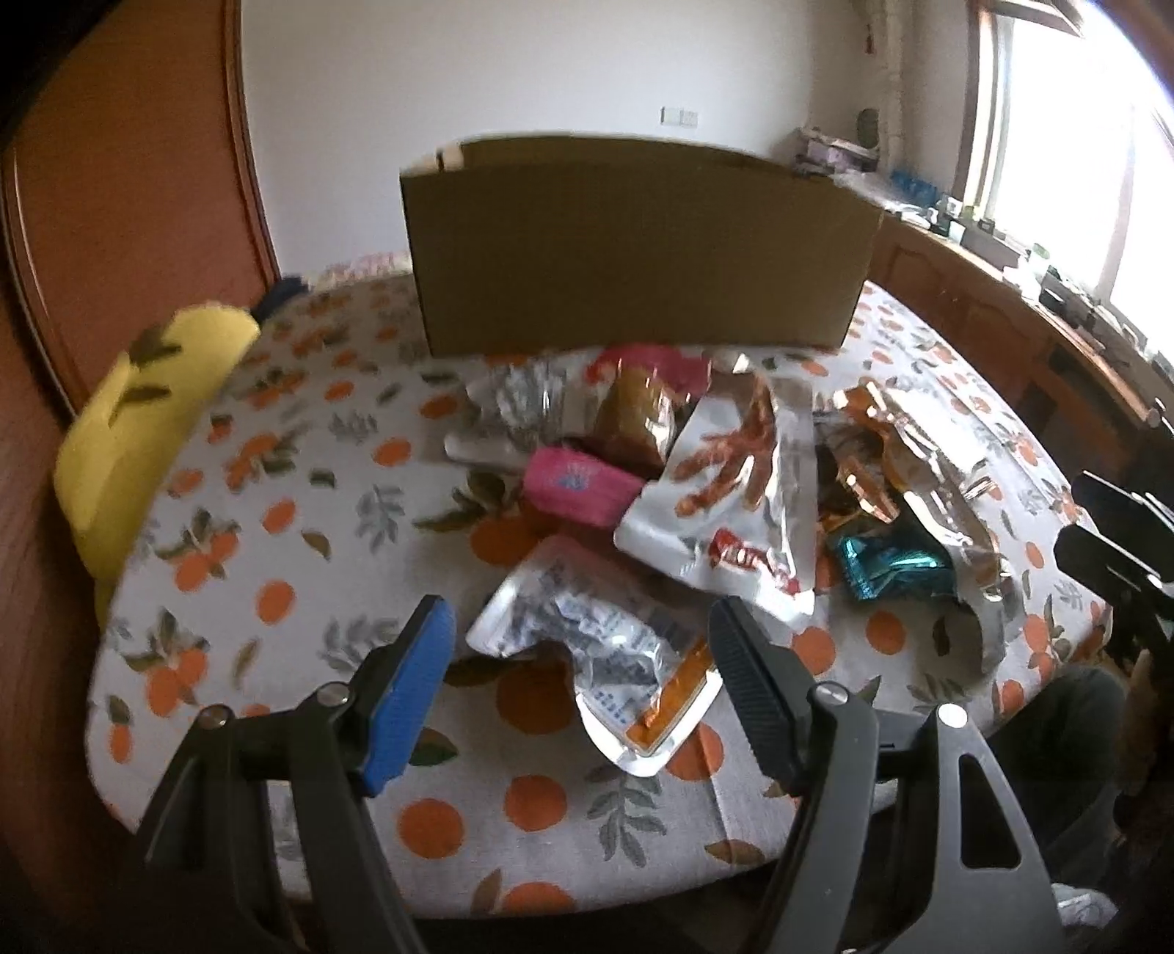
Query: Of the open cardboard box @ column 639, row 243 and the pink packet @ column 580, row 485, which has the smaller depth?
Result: pink packet
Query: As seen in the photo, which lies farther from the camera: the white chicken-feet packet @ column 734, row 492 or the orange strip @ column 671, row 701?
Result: white chicken-feet packet
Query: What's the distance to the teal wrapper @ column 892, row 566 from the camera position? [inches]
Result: 6.1
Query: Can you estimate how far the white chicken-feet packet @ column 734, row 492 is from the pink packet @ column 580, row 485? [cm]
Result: 6.1
